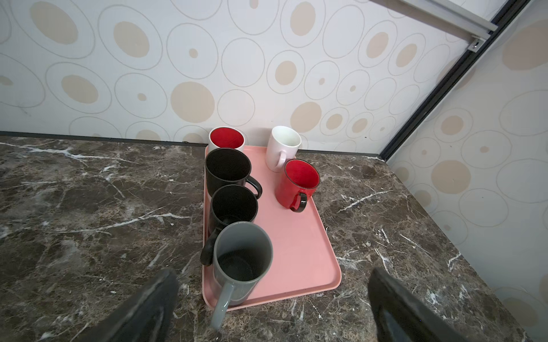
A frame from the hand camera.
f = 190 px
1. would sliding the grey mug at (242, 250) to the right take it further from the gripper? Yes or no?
no
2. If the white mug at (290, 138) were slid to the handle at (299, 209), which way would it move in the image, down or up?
down
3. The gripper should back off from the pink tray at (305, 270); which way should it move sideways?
left
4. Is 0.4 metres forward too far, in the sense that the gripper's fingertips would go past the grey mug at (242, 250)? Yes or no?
yes
